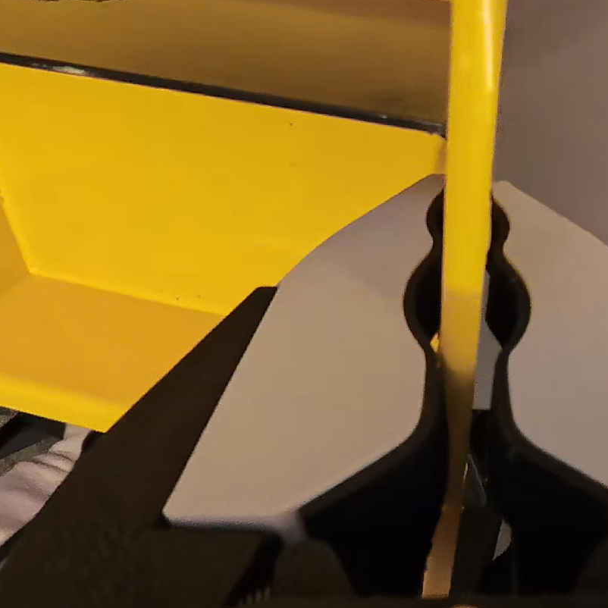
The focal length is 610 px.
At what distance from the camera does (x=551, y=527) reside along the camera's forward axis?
0.231 feet

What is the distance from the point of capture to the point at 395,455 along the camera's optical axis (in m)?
0.073

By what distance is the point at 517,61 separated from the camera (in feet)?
0.773

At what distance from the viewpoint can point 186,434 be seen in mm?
82

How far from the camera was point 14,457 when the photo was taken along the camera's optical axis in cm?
137.9

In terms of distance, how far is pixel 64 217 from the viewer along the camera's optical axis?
0.806 feet

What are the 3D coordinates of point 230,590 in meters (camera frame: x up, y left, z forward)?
(-0.026, 0.005, 0.066)

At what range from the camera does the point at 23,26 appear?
0.447 ft

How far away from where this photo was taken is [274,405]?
0.083m

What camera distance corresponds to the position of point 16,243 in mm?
265
